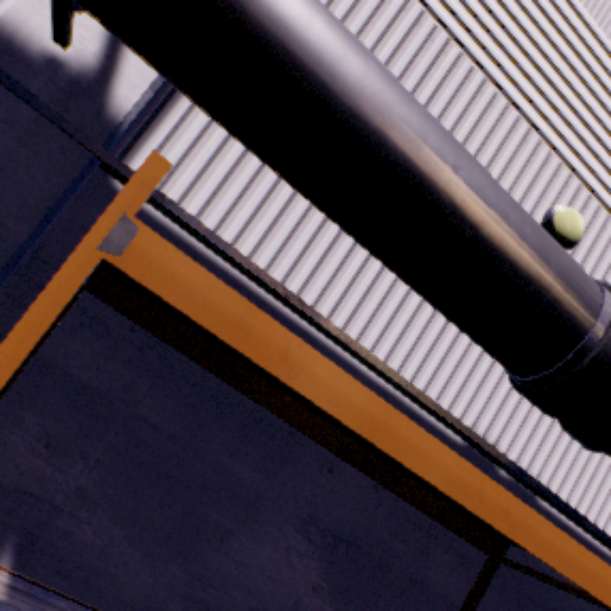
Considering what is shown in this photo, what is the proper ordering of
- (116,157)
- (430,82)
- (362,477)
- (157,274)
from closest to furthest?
1. (157,274)
2. (116,157)
3. (362,477)
4. (430,82)

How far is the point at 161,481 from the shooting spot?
5574 millimetres

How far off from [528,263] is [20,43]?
3788mm

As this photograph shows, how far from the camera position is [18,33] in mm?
5364

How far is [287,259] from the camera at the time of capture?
19.9ft

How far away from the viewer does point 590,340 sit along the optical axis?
16.7ft

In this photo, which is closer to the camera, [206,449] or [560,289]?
[560,289]

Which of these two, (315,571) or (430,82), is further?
(430,82)

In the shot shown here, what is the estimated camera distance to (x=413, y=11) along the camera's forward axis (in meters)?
6.64

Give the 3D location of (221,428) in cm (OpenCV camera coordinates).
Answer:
(-66, 104, 575)

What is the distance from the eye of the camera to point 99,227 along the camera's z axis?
12.2 feet

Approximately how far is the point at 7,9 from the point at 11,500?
336cm

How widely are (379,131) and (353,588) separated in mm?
3944

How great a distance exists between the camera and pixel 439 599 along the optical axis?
626cm

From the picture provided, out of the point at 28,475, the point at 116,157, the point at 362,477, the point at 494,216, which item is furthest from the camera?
the point at 362,477

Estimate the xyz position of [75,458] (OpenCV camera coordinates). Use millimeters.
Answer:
(-1673, 1178, 5402)

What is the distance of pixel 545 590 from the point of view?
668 centimetres

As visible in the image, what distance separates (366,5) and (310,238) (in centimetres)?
213

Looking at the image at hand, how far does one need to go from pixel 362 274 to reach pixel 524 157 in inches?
87.1

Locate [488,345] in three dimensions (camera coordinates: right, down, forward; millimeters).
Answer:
(1479, 321, 5356)

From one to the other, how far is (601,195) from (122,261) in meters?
5.51

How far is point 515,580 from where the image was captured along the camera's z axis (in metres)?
6.57

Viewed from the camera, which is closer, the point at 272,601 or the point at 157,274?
the point at 157,274
